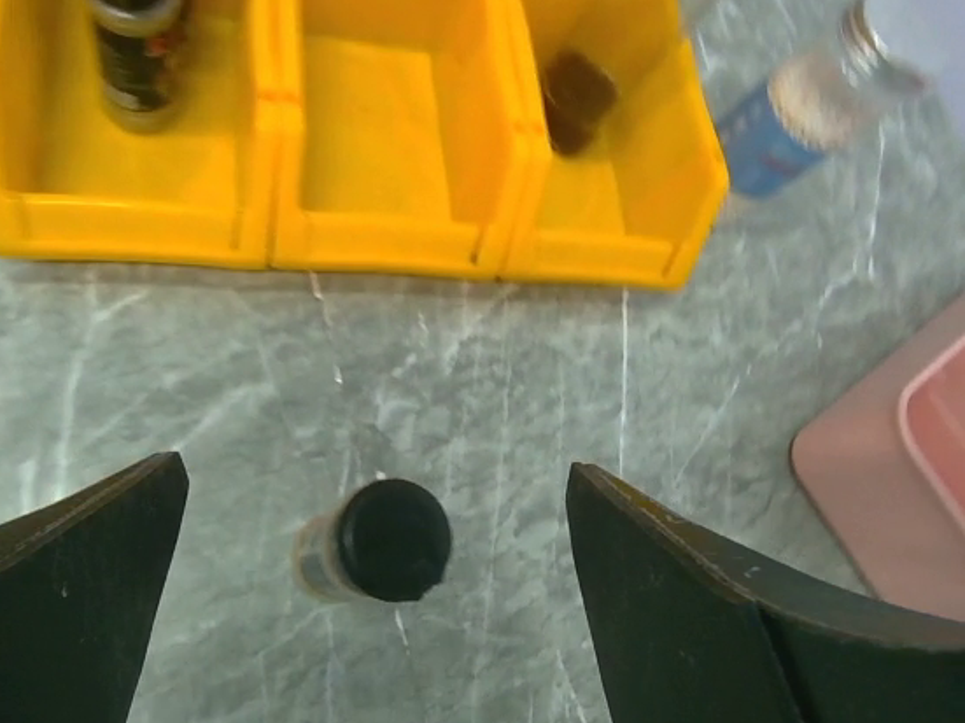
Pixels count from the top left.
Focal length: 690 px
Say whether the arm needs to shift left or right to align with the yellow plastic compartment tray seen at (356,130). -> left
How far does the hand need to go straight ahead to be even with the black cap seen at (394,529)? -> around 2.8 centimetres
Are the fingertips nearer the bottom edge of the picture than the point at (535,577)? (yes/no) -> no
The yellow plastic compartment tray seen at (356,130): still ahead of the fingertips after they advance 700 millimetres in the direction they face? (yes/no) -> no
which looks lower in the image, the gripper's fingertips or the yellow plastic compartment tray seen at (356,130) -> the gripper's fingertips
